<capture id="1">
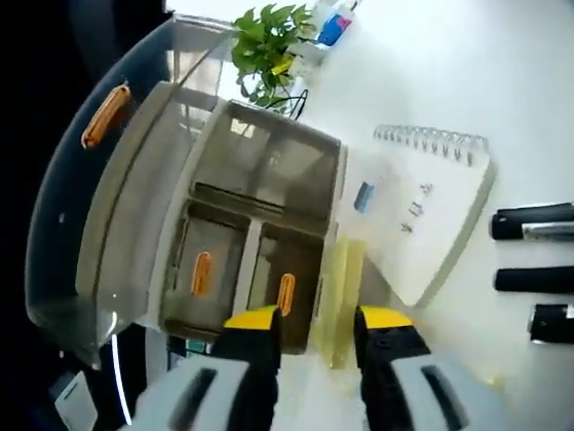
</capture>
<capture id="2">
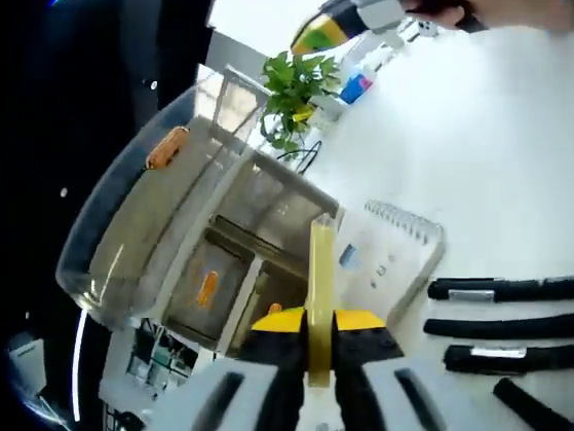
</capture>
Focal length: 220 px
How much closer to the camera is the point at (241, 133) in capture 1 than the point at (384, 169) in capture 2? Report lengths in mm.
42 millimeters.
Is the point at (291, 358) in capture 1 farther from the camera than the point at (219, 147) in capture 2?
Yes.
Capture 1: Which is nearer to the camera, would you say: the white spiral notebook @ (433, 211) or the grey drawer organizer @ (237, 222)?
The white spiral notebook.
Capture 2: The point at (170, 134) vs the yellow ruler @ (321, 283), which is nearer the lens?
The yellow ruler @ (321, 283).
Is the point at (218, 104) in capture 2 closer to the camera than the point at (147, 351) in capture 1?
Yes.
